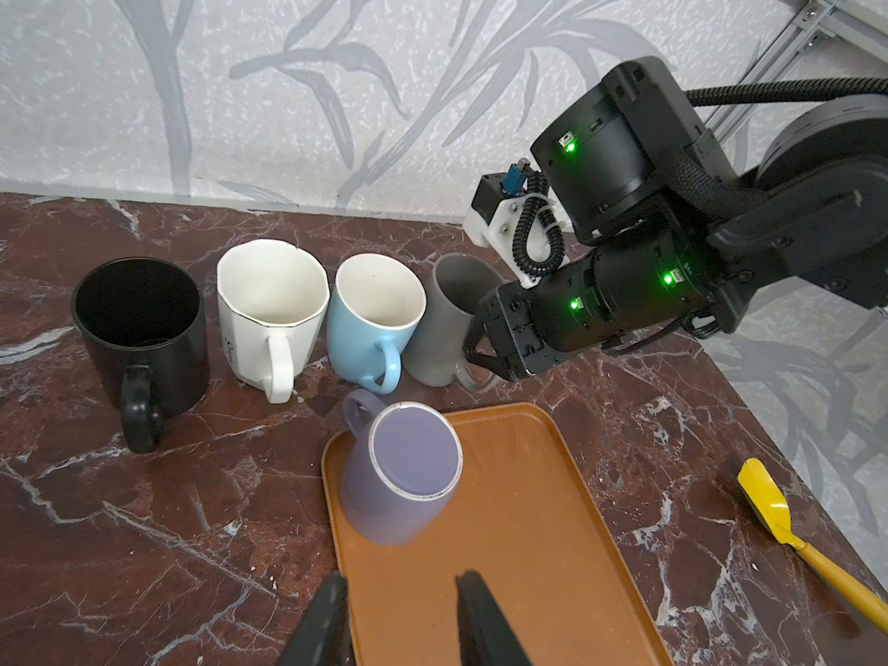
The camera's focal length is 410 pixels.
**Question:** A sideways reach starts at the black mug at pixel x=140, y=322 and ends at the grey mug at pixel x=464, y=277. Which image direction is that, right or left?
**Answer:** right

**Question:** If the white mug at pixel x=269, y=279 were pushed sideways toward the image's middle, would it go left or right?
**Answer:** right

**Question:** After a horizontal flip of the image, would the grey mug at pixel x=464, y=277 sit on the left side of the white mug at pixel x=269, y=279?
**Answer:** yes

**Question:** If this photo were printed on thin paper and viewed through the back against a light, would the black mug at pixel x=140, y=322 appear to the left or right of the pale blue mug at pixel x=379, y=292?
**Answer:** right

